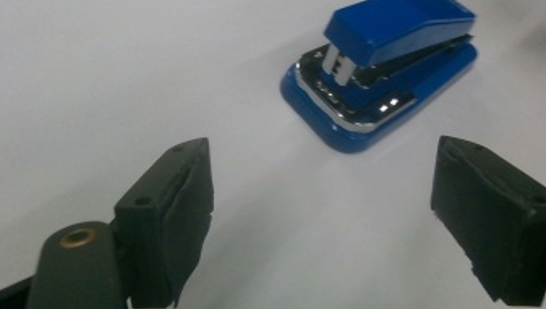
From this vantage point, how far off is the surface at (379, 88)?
Along the camera's viewing axis, the surface at (379, 88) is 0.172 m out.
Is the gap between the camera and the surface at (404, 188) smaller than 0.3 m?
yes
